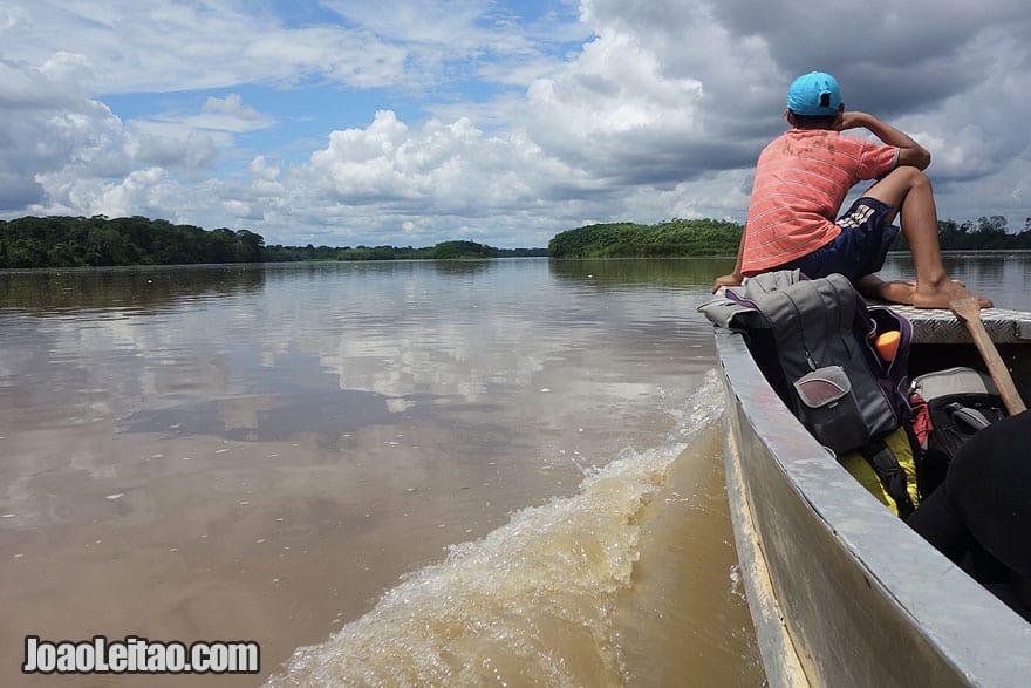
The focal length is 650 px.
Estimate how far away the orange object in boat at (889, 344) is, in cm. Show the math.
Endpoints: (888, 331), (888, 362)
Actual size ~ 12.5 cm
Size in the image = 362 - 331 = 31 px
Distance from the camera = focal length * actual size / size in the image = 650 * 12.5 / 31 = 262.1 cm
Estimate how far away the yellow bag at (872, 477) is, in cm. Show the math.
Endpoints: (885, 438), (917, 505)
Actual size ~ 26.1 cm
Size in the image = sqrt((917 - 885)**2 + (505 - 438)**2) = 74 px
Distance from the camera = focal length * actual size / size in the image = 650 * 26.1 / 74 = 229.3 cm
